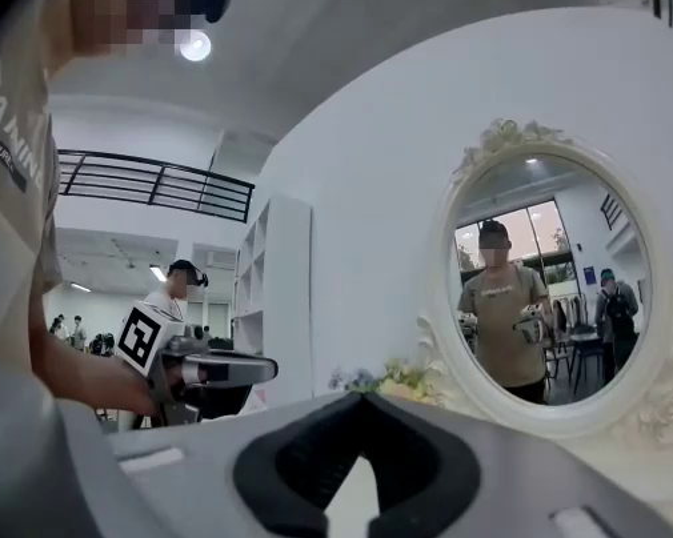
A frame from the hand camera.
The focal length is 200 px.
Estimate the distance between the camera and point (229, 137). Answer in cm. ~387.2 centimetres
I'm trying to tell which is farther from the camera, point (275, 139) or point (503, 200). point (275, 139)
Which is farther from the spot the photo was taken from, point (371, 322) or point (280, 163)? point (280, 163)
Say the depth of point (523, 264). Answer in cm. ~36.6 centimetres
